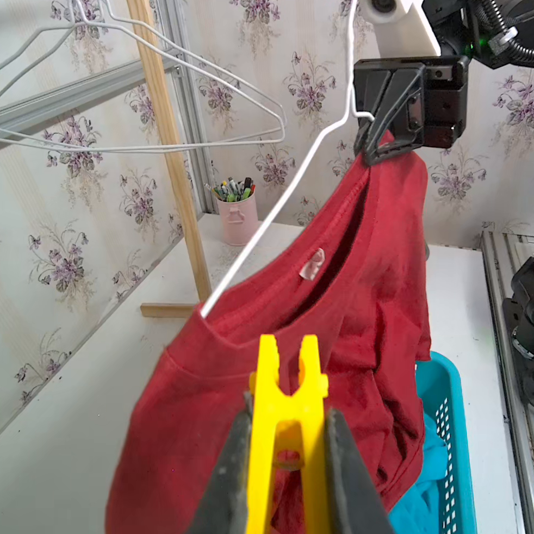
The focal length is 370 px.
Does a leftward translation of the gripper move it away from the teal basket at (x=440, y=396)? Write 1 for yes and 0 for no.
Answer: 1
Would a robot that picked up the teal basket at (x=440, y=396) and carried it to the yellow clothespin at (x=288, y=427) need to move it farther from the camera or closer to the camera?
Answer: closer
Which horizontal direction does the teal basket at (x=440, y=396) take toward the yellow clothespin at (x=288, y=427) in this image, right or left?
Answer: left
